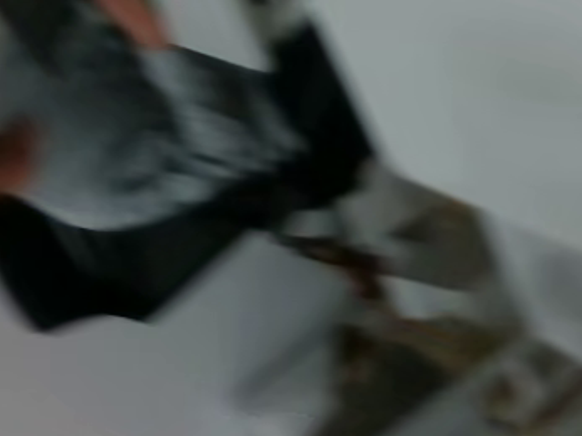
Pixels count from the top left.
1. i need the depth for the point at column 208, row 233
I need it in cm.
195.7
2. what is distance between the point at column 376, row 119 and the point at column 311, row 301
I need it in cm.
172.4
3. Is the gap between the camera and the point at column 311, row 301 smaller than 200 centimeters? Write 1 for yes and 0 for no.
0
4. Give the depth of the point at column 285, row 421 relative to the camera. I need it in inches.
92.5
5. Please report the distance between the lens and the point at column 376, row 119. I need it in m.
0.819
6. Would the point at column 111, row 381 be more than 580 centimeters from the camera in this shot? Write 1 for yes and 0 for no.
0
